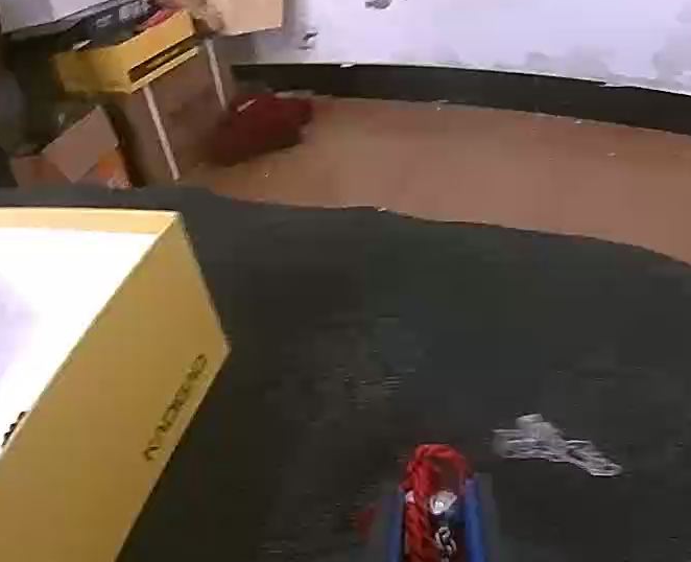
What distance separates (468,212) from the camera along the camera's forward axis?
126.5 centimetres

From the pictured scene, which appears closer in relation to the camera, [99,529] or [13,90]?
[99,529]

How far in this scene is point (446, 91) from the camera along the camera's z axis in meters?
1.619

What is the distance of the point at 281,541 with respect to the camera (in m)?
0.304

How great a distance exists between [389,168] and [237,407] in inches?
44.09

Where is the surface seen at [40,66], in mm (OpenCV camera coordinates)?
(-771, -541, 1407)

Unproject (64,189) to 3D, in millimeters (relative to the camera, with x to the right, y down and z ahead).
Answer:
(-322, -108, 677)

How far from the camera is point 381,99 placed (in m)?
1.717

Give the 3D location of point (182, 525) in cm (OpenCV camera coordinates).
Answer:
(-9.1, 12.8, 31.9)

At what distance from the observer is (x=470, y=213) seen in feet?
4.145

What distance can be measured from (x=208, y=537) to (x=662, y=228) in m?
1.100

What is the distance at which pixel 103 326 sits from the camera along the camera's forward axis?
11.61 inches

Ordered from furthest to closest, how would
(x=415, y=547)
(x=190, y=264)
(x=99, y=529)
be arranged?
(x=190, y=264) > (x=99, y=529) > (x=415, y=547)

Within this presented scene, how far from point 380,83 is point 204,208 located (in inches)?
48.65

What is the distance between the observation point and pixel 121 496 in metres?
0.309

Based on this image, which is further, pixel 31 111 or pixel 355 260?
pixel 31 111

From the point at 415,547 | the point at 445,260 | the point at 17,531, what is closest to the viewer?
the point at 415,547

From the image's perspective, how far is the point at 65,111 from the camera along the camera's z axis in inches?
54.76

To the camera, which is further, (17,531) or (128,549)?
(128,549)

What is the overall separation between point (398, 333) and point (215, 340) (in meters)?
0.114

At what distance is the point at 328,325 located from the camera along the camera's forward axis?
1.370ft

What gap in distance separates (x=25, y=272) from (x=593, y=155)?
4.100 feet

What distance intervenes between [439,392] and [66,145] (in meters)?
1.143
